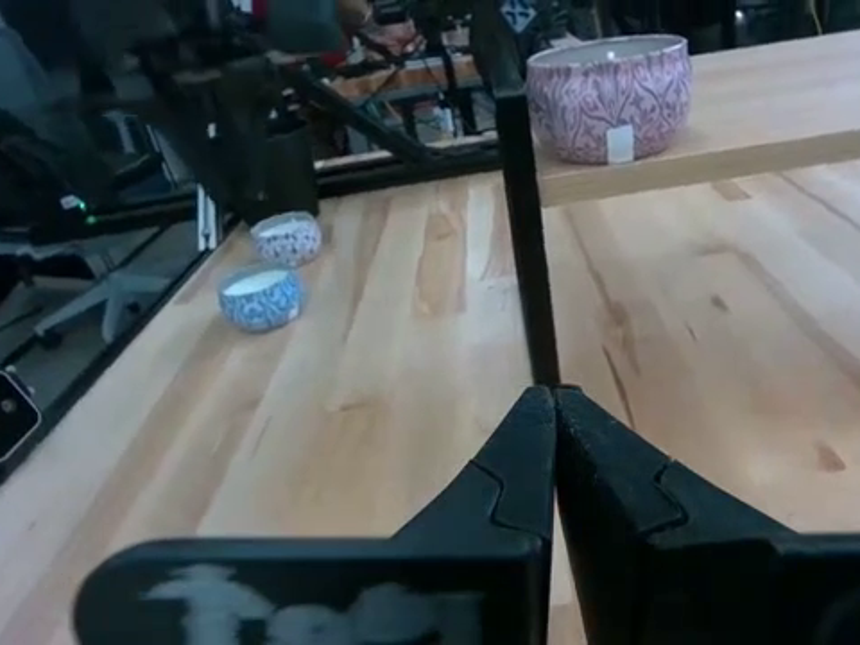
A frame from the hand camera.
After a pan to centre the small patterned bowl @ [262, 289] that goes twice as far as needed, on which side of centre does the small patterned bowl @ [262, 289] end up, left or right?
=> right
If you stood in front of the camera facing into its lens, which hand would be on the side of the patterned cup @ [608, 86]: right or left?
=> left
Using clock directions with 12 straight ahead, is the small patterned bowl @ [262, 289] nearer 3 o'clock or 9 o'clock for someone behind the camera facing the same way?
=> 9 o'clock
